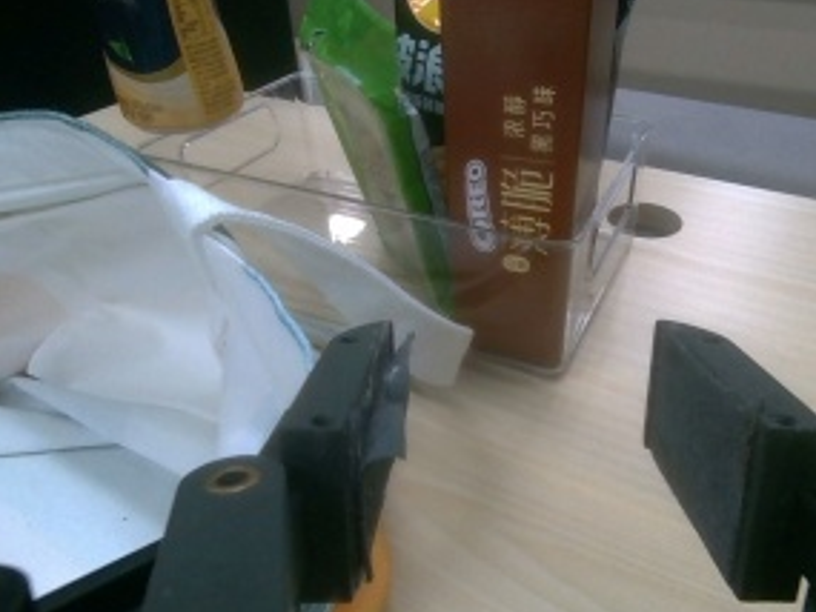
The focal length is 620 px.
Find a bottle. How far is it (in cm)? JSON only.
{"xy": [173, 70], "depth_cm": 29.8}
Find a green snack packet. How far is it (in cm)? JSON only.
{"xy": [347, 32], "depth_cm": 26.5}
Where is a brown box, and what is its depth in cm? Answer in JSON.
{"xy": [528, 32], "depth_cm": 21.1}
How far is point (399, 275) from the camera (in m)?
0.31
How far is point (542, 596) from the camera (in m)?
0.22
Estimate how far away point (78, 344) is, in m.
0.29
